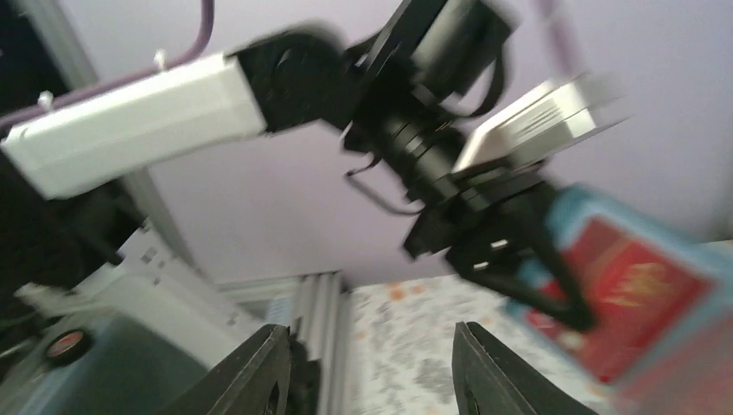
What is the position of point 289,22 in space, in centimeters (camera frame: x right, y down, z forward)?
(-11.0, -26.3, 51.5)

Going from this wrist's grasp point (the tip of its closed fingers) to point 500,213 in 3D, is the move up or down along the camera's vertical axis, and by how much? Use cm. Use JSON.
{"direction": "up", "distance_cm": 3.2}

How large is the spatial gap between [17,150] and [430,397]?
1.651 ft

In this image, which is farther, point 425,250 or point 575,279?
point 425,250

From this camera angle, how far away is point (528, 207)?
19.4 cm

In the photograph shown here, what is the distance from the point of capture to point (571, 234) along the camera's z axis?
0.192m

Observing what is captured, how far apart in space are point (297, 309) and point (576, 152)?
55.4 centimetres

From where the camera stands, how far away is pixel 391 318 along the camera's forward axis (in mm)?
629

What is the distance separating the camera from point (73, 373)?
0.640 m

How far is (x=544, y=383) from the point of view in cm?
6.2

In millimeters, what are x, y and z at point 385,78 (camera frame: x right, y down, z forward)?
(12, -89, 249)

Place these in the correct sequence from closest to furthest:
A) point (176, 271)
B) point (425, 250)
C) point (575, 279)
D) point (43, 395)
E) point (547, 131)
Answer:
1. point (547, 131)
2. point (575, 279)
3. point (425, 250)
4. point (176, 271)
5. point (43, 395)

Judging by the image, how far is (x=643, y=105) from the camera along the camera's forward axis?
570 millimetres

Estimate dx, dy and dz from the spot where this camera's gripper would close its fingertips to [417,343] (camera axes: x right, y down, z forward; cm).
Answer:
(7.4, 17.3, 48.2)

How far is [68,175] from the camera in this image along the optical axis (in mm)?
261

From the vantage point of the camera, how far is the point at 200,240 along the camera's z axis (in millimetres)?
717

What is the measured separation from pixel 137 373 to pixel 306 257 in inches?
13.49

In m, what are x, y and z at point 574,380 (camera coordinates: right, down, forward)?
(0.272, 0.224, 0.484)

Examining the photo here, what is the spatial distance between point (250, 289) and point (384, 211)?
12.58 inches

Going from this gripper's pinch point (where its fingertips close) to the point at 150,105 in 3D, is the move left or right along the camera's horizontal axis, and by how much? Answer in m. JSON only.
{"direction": "left", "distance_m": 0.142}

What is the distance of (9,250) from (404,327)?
0.497 metres

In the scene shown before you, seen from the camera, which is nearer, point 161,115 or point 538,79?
point 161,115

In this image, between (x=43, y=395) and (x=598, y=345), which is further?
(x=43, y=395)

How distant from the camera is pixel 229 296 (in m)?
0.744

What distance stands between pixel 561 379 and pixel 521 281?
37.0cm

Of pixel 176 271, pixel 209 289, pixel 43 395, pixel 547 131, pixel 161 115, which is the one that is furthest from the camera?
pixel 43 395

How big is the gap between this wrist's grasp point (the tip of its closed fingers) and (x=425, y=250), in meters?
0.129
